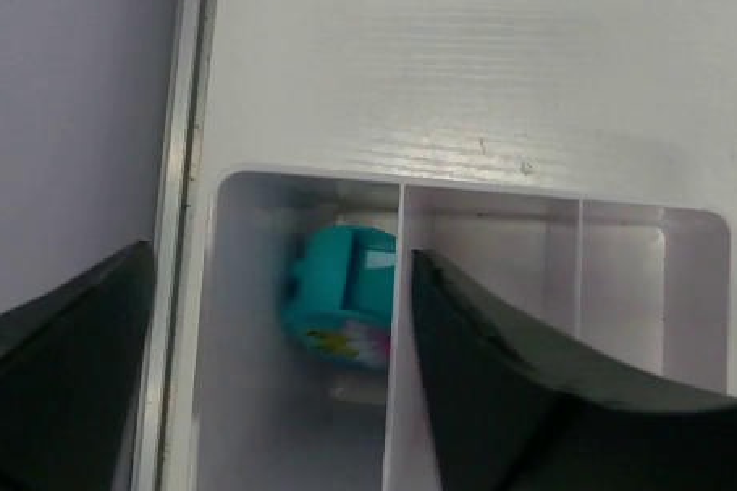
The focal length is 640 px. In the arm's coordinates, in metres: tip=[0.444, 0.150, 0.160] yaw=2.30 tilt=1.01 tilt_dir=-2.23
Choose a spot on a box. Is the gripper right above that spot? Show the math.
Box: at (467, 193)
Going straight down, the gripper lands at: (349, 257)
Error right in the image ≈ 0.042 m
Error up in the image ≈ 0.020 m
Image right, in the arm's axes = (cos(yaw), sin(yaw)) = (cos(2.30), sin(2.30)) = (-0.666, 0.746)
Image up, in the arm's axes = (-sin(yaw), cos(yaw)) = (-0.746, -0.666)
Move = error right · image right + error up · image up = 0.042 · (-0.666, 0.746) + 0.020 · (-0.746, -0.666) = (-0.043, 0.018) m
New position = tip + move = (0.444, 0.150) + (-0.043, 0.018) = (0.401, 0.168) m
Distance to move = √((-0.043)² + 0.018²) = 0.047 m
Lined up (within 0.02 m)? 0.047 ≥ 0.02, so no
